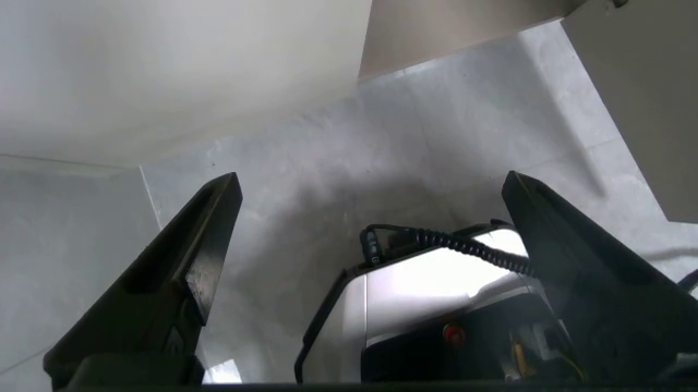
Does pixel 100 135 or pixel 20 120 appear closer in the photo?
pixel 20 120

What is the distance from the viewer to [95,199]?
539 millimetres

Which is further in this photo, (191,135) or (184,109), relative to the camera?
(191,135)

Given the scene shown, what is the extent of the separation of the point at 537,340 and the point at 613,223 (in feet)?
1.301

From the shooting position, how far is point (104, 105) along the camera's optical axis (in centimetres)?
33.2

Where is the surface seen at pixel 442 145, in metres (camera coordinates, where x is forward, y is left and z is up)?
(0.714, -0.191, 0.112)

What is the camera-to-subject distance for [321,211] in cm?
70.8

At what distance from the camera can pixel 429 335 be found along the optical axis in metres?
0.491

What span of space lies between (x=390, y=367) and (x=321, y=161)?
392 millimetres

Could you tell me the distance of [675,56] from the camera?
462 millimetres

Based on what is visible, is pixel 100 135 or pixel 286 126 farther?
pixel 286 126

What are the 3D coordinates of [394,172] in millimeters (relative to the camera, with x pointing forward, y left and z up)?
(712, -94, 57)

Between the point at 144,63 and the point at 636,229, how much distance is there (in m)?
0.905

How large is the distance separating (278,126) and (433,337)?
0.466 meters

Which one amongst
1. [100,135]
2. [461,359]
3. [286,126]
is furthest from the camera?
[286,126]

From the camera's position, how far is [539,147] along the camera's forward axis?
72.2 centimetres

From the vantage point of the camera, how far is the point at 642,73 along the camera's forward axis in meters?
0.513

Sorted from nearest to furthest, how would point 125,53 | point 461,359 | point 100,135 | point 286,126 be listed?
1. point 125,53
2. point 100,135
3. point 461,359
4. point 286,126

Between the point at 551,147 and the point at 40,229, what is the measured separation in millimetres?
856

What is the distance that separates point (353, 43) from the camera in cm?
39.8

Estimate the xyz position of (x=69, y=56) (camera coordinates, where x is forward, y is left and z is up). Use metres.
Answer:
(0.243, 0.191, 0.100)

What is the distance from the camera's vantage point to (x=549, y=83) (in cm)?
72.2

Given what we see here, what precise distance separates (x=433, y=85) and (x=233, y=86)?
1.450 ft
